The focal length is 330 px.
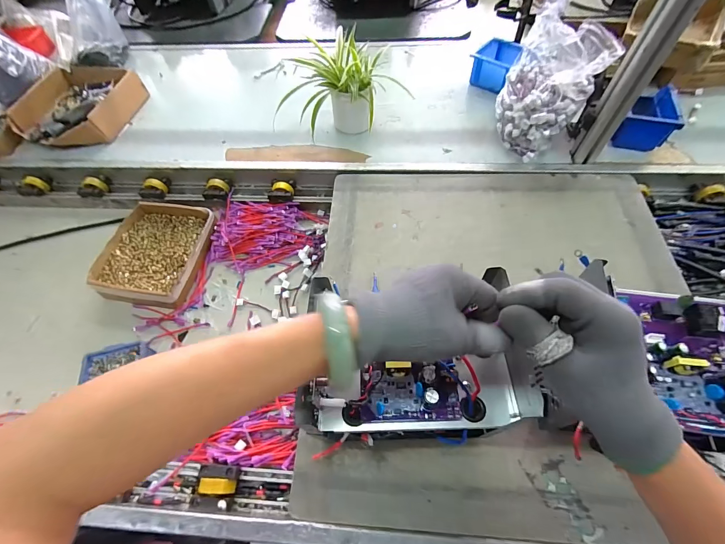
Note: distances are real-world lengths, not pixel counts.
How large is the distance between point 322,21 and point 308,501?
1248 mm

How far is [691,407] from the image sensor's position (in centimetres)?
31.6

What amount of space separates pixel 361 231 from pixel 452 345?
0.423 m

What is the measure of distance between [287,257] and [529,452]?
0.525 metres

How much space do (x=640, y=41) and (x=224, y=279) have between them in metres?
0.814

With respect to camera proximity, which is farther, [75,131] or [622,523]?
[75,131]

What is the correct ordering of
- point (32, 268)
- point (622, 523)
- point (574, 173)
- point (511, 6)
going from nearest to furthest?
point (622, 523), point (574, 173), point (32, 268), point (511, 6)

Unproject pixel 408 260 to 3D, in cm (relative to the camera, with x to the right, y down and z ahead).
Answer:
(8.0, -2.0, 58.5)

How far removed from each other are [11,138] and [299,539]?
40.95 inches

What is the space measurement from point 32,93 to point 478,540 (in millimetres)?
1251

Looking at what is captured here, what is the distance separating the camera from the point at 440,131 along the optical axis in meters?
0.754

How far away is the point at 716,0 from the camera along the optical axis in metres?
0.775

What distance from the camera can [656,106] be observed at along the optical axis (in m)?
0.695

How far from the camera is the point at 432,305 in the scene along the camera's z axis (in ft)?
0.767

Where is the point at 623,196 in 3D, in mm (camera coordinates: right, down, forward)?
(493, -143, 631)

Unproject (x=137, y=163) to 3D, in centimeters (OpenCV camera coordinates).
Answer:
(-51.2, -24.8, 76.0)

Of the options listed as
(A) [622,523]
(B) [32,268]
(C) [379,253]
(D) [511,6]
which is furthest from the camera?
(D) [511,6]

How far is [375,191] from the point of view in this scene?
2.219 feet

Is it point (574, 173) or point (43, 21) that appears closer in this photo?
point (574, 173)

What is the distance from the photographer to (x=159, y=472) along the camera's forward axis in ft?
1.569

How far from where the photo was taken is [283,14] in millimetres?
1065

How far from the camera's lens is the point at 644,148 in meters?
0.680

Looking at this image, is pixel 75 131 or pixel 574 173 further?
pixel 75 131
